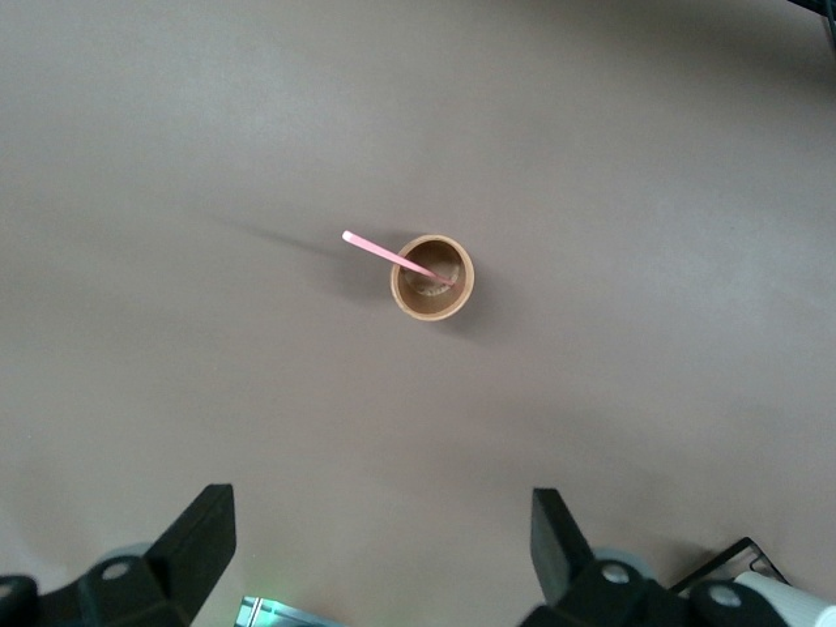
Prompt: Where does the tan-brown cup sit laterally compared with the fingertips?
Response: 1.3 centimetres to the right

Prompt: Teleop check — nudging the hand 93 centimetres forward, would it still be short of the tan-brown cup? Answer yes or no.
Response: no

